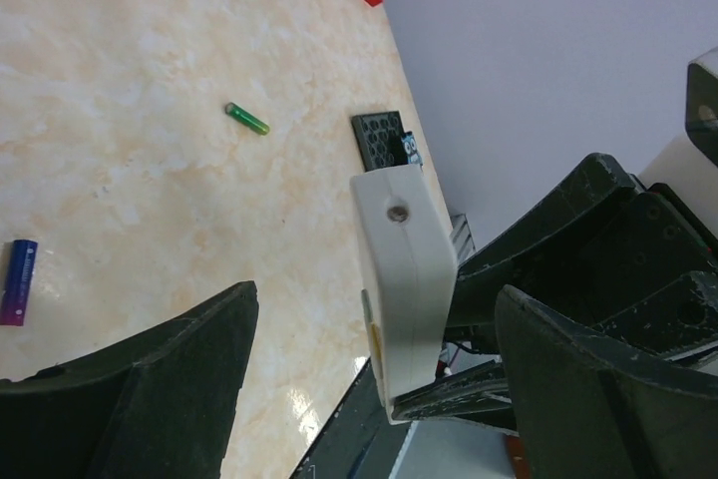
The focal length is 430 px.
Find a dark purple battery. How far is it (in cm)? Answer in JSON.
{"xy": [22, 254], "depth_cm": 21.5}
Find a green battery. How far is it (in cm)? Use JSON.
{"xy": [233, 110], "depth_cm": 36.0}
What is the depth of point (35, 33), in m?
0.244
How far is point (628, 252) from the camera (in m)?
0.167
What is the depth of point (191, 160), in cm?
32.4
